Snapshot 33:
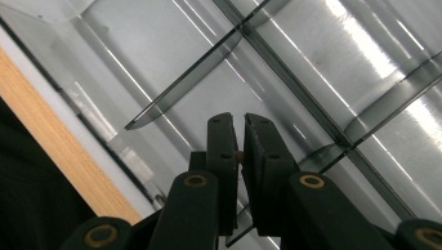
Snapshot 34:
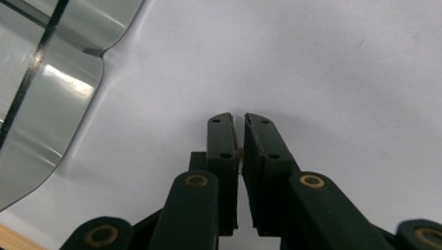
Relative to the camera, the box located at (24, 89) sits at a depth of 6.9 cm.
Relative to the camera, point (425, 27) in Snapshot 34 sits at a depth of 10.5 cm.
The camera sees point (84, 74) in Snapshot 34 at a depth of 10.9 cm.
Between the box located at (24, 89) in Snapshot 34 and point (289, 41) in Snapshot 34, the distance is 8.7 cm.
